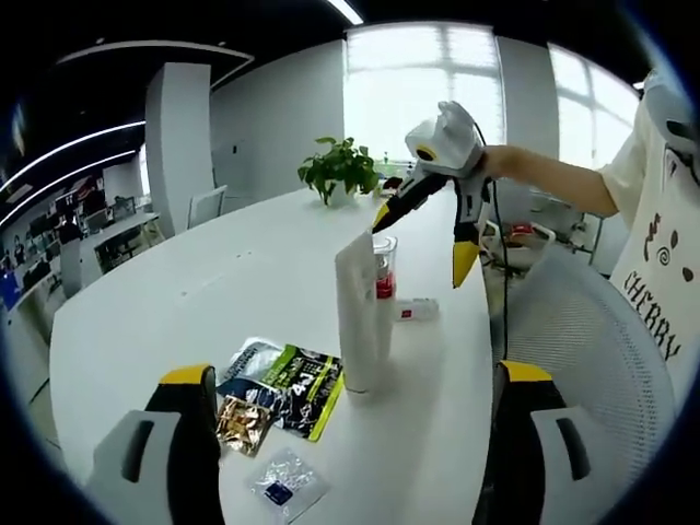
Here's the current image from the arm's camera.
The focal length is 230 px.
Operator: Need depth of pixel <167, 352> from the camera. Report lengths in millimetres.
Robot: It's about 259 mm away.
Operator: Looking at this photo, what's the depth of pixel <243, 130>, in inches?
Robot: Around 103.3 in.
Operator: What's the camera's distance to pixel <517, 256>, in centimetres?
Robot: Roughly 143.6 cm.
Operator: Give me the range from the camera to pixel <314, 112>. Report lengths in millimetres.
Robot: Its depth is about 2271 mm.
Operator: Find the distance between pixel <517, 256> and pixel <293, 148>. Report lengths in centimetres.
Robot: ~263.8 cm
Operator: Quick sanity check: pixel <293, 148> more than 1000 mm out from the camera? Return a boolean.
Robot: true
